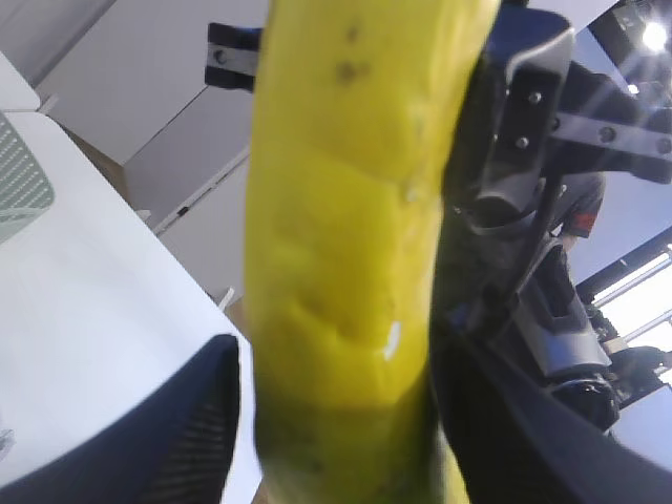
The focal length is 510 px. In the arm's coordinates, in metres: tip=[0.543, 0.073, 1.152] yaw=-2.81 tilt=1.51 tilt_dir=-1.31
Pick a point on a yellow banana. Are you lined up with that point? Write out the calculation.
Yellow banana: at (345, 210)
Where the gripper would land if it went straight down: below the picture
Error right in the picture: about -0.037 m
Error up in the picture: about -0.014 m (measured in the arm's xy plane; from this camera angle, the point appears above the landing spot)
Picture right, in the arm's axes = (cos(yaw), sin(yaw)) = (cos(-2.81), sin(-2.81)) = (-0.946, -0.326)
Picture up, in the arm's axes = (-sin(yaw), cos(yaw)) = (0.326, -0.946)
Move = error right * picture right + error up * picture up = -0.037 * (-0.946, -0.326) + (-0.014) * (0.326, -0.946) = (0.030, 0.025) m
Target = tip + move = (0.543, 0.073) + (0.030, 0.025) = (0.573, 0.098) m
Distance to move = sqrt(0.030^2 + 0.025^2) = 0.039 m
Lined up (within 0.02 m)? 0.039 >= 0.02, so no
